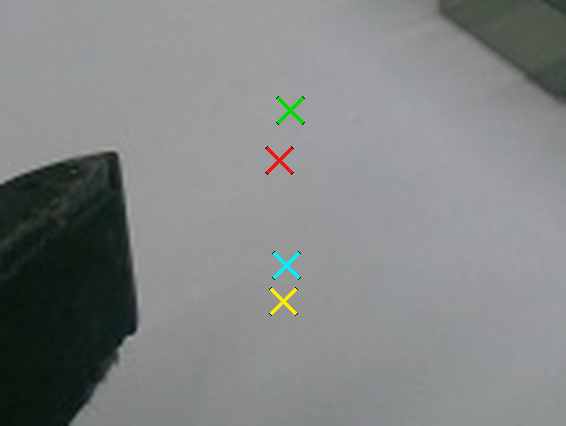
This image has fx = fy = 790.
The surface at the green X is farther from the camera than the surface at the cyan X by 4cm.
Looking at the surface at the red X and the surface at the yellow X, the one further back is the surface at the red X.
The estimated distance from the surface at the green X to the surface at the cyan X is 6cm.
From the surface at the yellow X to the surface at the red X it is 5cm.
